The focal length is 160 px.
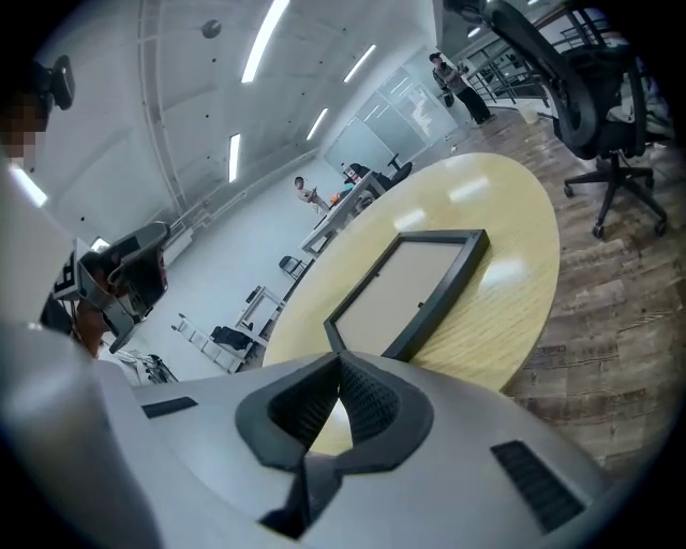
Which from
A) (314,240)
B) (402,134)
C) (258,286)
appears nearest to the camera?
(314,240)

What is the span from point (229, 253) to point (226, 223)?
2.865 feet

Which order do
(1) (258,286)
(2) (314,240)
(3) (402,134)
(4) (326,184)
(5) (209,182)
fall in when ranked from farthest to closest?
(4) (326,184) → (3) (402,134) → (5) (209,182) → (1) (258,286) → (2) (314,240)

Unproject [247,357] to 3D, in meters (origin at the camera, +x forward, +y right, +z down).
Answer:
(3.138, -2.148, 1.982)

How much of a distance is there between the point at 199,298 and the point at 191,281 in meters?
0.47

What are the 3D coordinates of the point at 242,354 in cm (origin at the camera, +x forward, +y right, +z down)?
(314.1, -225.4, 191.6)

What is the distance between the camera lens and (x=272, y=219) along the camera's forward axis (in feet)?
14.99

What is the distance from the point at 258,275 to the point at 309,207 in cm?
286.8

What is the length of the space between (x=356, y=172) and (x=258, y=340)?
3130 mm

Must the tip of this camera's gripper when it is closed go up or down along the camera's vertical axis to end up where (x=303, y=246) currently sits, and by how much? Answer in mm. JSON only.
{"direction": "up", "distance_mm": 264}

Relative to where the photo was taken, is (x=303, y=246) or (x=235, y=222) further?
(x=235, y=222)

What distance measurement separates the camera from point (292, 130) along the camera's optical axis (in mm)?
4486

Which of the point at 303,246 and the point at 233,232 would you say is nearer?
the point at 303,246

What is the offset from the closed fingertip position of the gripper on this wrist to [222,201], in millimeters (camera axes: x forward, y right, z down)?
(3325, -3042, -1840)

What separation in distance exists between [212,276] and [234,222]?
157.4cm

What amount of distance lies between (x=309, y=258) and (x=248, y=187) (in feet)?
8.90

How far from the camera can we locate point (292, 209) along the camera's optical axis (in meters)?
4.99

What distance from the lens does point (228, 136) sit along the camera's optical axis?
2.61m

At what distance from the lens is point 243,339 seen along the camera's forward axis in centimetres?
307.1

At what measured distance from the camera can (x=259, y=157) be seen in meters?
4.15

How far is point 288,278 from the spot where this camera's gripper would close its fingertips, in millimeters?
4630

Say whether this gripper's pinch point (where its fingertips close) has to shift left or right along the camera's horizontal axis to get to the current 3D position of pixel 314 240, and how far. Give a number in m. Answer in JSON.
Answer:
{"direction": "left", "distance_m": 0.203}

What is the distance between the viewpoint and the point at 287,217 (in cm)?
485.9

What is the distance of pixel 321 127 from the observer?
484.0 cm

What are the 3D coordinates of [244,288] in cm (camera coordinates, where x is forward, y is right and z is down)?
(377.8, -246.0, 46.7)

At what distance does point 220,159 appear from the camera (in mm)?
2947

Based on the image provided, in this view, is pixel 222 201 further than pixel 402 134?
No
